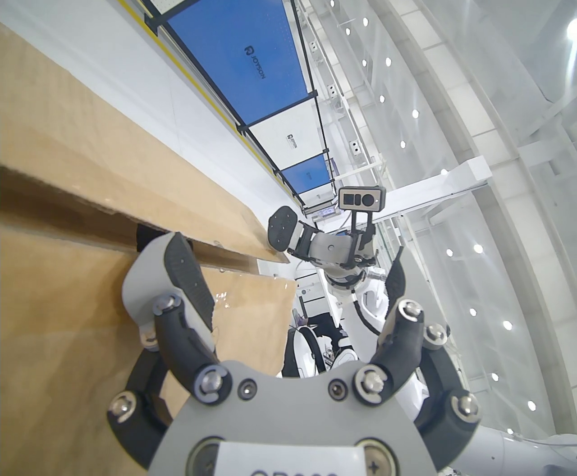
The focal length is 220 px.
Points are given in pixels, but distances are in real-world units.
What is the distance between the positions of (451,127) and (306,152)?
6465 millimetres

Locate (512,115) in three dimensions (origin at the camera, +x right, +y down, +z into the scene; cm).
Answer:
(662.3, -372.3, 591.4)

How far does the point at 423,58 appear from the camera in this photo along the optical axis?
6.87 metres

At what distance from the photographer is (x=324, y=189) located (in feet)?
18.13

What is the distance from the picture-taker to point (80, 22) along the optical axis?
3.019ft

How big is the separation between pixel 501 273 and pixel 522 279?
0.63 m

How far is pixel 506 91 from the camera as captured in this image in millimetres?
5752

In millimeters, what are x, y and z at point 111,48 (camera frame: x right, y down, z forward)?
(-1039, -1068, 1103)

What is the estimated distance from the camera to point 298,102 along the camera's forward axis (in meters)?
2.71

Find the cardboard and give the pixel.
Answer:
(68, 315)

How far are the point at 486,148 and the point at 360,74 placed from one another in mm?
5604

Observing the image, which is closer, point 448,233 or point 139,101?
point 139,101

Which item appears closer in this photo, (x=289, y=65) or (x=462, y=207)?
(x=289, y=65)

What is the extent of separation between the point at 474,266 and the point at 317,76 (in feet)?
31.24

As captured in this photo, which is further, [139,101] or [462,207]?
[462,207]

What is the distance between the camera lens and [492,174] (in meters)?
6.05

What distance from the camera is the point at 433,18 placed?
654.1 centimetres

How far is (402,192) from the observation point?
7.16m
